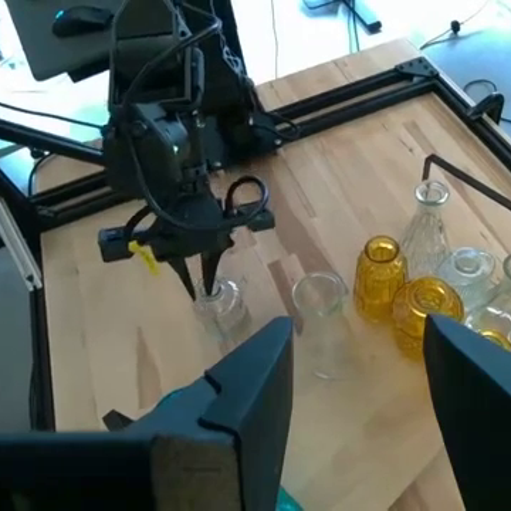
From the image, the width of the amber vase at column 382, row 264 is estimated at 53 millimetres.
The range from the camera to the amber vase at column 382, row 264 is 475 millimetres.
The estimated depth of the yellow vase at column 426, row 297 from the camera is 460 millimetres.
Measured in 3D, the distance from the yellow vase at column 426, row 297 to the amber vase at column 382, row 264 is 55 millimetres.
